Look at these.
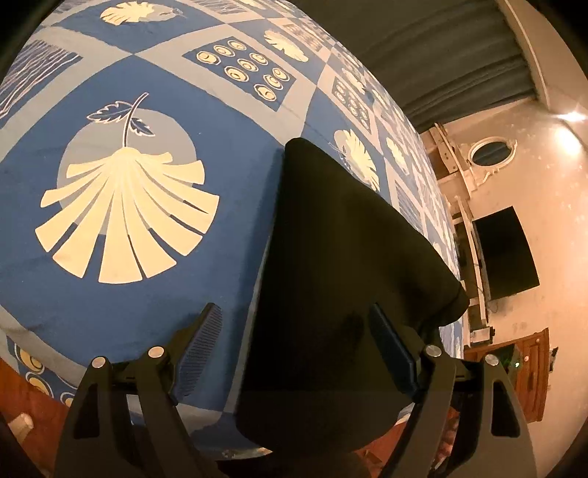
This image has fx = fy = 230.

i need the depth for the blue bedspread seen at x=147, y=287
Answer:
10.4 centimetres.
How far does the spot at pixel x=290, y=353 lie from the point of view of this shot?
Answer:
13.0 centimetres.
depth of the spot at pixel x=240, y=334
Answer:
13.5 centimetres.
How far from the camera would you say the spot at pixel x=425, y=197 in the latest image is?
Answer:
66.4 centimetres.
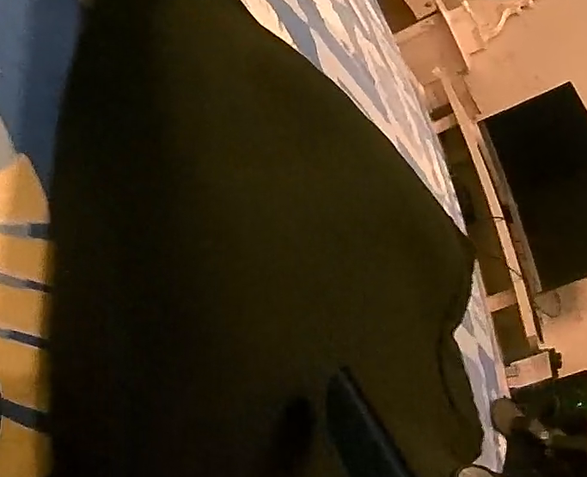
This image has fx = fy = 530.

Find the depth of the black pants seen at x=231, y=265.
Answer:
12.9 centimetres.
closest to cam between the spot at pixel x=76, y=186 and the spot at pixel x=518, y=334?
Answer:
The spot at pixel x=76, y=186.
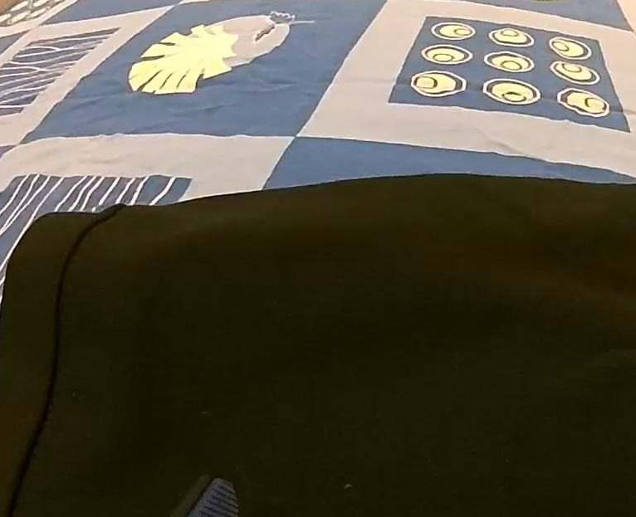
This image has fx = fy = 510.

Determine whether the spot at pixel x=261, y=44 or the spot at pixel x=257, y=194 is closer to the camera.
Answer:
The spot at pixel x=257, y=194.
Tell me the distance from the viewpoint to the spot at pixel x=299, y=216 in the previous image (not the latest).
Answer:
16.5 centimetres.
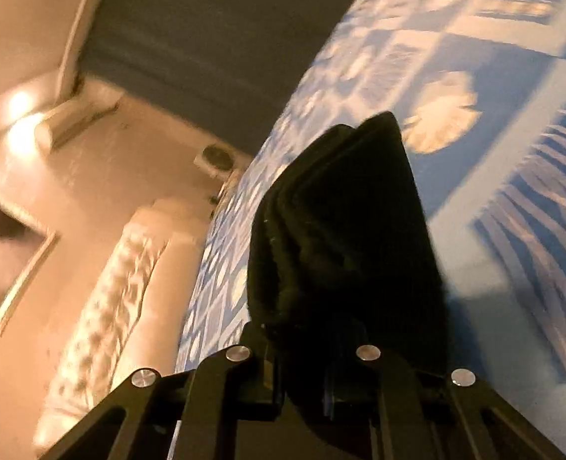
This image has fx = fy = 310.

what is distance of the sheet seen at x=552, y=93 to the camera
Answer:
15.7 centimetres.
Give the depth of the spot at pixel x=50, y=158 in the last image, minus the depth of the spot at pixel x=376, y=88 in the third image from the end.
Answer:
141.9 centimetres.
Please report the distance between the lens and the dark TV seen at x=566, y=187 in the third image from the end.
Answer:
196.8 centimetres.
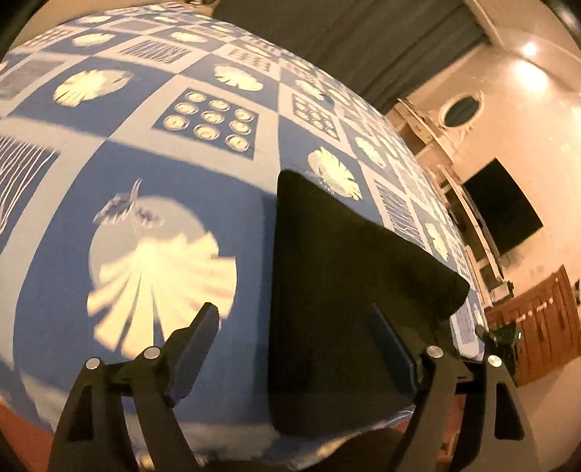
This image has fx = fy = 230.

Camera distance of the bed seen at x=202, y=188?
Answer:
22.1 centimetres.
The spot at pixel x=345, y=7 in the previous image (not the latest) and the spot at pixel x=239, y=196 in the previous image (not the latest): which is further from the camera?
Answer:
The spot at pixel x=345, y=7 in the previous image (not the latest).
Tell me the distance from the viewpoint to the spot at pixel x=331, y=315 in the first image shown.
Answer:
13.9 centimetres.
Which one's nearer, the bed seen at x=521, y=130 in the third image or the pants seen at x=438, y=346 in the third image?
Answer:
The pants.
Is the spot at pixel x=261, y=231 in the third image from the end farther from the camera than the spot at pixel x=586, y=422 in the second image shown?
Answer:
Nope.
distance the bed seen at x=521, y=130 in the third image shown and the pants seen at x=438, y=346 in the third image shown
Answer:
16.4 centimetres.
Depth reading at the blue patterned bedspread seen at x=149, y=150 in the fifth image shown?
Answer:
20.7 centimetres.
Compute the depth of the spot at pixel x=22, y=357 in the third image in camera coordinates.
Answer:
16.5 centimetres.
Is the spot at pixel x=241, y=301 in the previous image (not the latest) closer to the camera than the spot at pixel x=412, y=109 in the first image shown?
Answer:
Yep.
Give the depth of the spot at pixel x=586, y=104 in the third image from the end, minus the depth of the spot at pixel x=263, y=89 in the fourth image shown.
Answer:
-255.2 centimetres.
